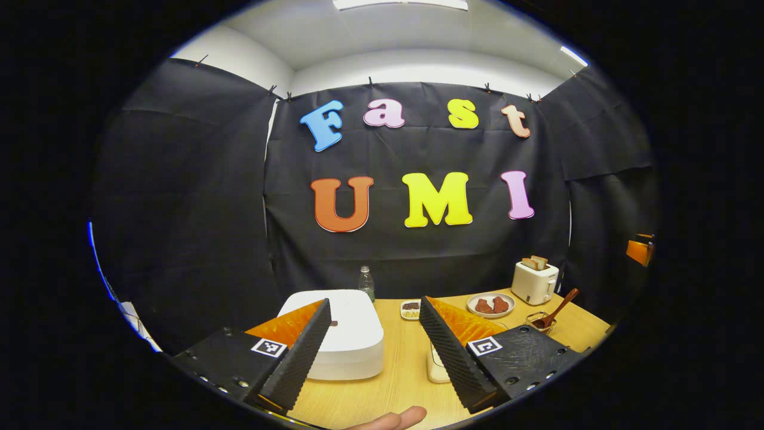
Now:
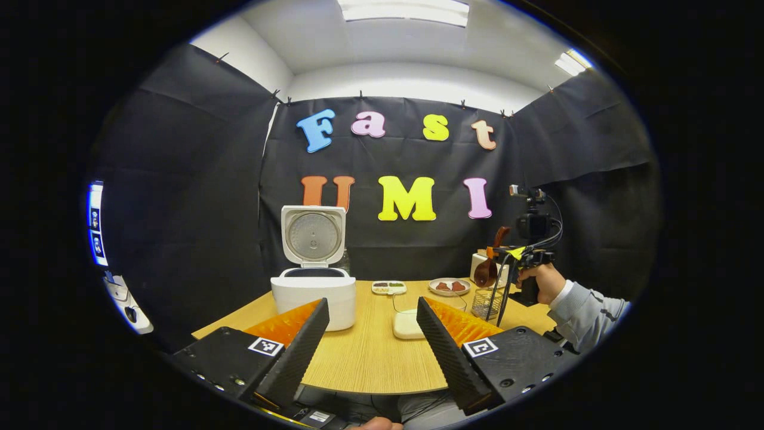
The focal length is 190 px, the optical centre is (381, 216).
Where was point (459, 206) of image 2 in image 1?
[498, 206]
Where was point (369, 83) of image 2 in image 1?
[378, 71]
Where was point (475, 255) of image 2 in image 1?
[518, 265]
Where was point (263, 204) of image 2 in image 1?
[270, 215]
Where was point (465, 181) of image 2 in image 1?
[503, 175]
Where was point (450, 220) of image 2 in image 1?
[488, 223]
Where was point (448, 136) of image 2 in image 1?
[478, 123]
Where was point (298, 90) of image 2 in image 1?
[300, 85]
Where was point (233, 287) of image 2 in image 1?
[244, 309]
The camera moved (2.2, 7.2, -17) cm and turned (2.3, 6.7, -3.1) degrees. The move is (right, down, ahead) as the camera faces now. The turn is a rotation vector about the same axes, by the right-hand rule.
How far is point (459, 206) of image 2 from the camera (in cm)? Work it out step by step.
In image 1: (498, 206)
Lens distortion: too large to triangulate
Estimated depth: about 103.6 cm
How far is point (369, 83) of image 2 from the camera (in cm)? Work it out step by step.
In image 1: (378, 71)
Lens distortion: too large to triangulate
Estimated depth: about 113.7 cm
